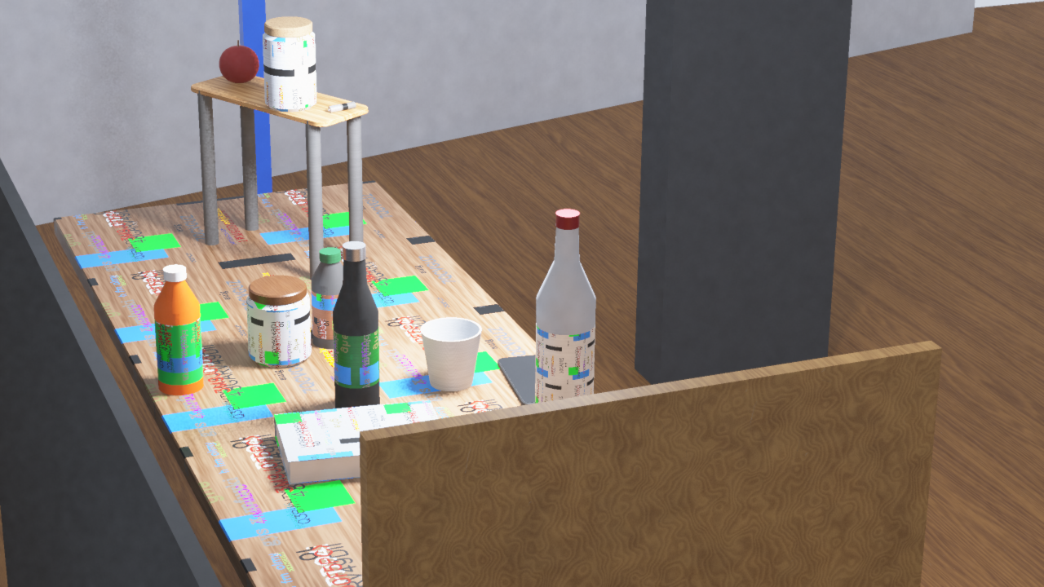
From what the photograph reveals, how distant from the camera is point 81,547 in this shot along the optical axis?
2.757 meters

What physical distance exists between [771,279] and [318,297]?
7.235ft

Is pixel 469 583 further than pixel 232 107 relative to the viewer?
No

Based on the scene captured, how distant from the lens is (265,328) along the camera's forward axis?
293.0 cm

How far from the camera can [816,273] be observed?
505.6cm

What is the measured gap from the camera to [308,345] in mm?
2973

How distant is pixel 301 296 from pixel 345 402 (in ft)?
0.661

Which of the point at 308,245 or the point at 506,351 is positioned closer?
the point at 506,351

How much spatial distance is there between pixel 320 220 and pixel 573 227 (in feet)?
2.207

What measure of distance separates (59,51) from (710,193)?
2056 millimetres

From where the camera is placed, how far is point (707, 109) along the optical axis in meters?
4.784

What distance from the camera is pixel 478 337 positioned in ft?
9.425

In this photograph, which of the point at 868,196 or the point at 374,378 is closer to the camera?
the point at 374,378

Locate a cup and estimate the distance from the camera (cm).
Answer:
[451, 352], 285.6 cm

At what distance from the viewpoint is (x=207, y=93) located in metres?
3.291

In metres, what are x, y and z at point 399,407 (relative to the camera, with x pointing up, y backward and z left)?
(-0.148, -2.766, 0.160)

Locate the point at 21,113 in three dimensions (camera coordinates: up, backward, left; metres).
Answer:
(0.500, -5.896, 1.391)

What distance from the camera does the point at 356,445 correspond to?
2660mm
